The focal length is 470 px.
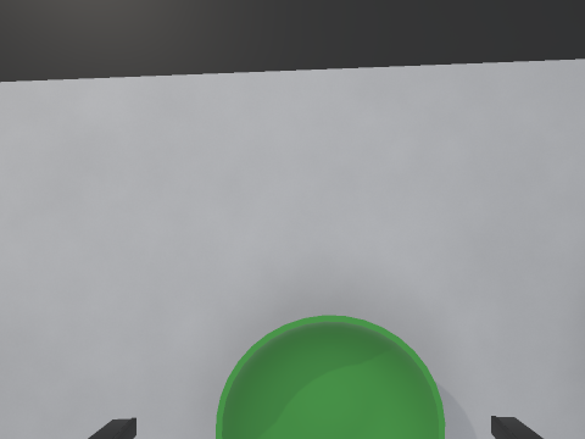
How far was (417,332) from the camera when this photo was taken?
0.251 metres

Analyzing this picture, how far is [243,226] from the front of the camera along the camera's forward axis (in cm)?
25.3

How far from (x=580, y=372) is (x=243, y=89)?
239 millimetres

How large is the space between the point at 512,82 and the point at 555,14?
4.3 cm

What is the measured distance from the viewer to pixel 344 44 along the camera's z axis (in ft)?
0.821

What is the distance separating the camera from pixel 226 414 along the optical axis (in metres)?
0.226

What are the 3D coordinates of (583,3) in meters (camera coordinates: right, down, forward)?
(0.157, -0.117, 0.246)

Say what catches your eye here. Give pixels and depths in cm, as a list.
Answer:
- bowl (330, 385): 24.9 cm

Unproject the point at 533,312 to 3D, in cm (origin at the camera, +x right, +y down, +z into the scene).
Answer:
(13.1, 5.1, 24.9)

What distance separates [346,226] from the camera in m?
0.251

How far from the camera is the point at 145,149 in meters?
0.254

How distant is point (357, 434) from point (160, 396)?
109 millimetres

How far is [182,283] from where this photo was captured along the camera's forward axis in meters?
0.254

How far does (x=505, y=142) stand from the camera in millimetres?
248
